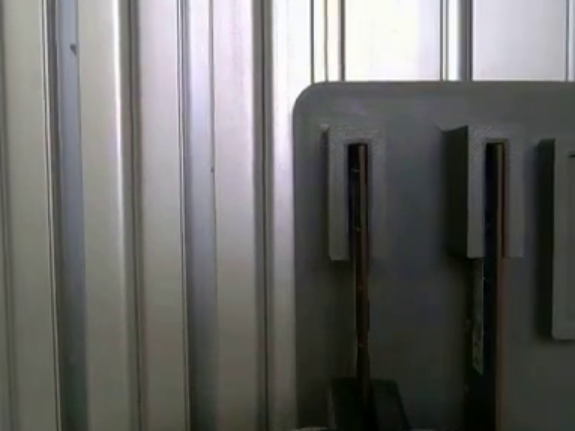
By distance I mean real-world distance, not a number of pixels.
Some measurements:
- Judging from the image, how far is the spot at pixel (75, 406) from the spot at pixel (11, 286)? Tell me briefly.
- Around 4.2 cm, point to point.
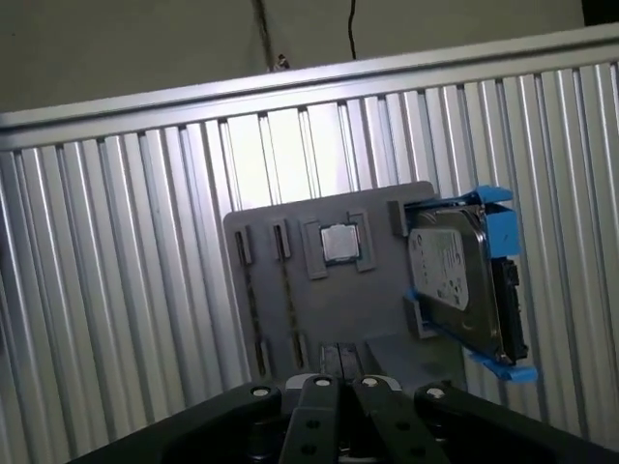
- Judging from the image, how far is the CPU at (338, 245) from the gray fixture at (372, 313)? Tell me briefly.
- Around 7.6 cm, point to point.
